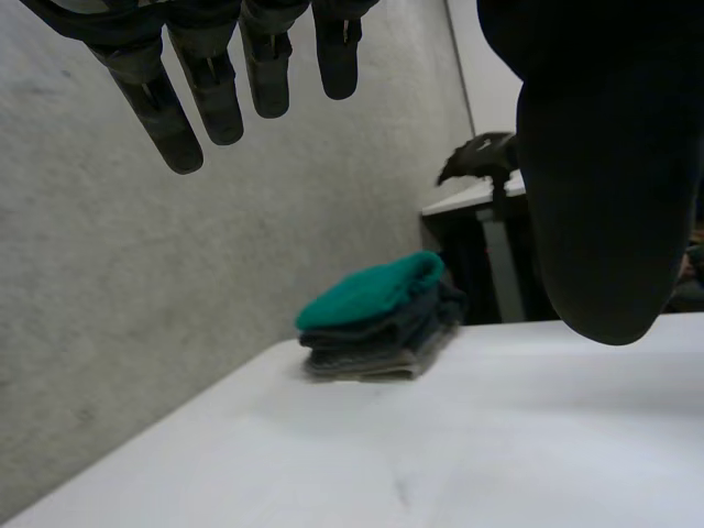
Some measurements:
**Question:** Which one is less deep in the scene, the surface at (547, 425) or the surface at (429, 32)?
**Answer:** surface at (547, 425)

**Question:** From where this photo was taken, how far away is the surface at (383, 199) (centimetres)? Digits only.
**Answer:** 154.3

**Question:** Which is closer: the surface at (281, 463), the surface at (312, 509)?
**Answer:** surface at (312, 509)

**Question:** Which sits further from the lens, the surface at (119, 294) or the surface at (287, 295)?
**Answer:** surface at (287, 295)

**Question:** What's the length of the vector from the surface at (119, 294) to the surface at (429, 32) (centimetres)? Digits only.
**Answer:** 209.7

